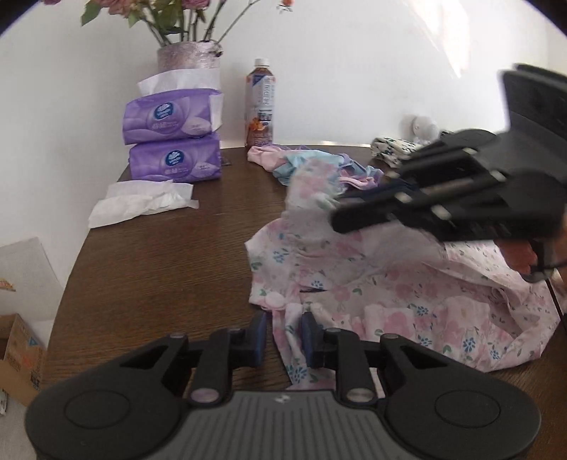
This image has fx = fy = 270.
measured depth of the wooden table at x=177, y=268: 216 millimeters
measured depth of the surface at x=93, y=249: 230 millimeters
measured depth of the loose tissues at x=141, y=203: 291 millimeters
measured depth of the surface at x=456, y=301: 167 millimeters
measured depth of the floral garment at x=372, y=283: 196 millimeters
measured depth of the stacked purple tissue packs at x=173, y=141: 321 millimeters
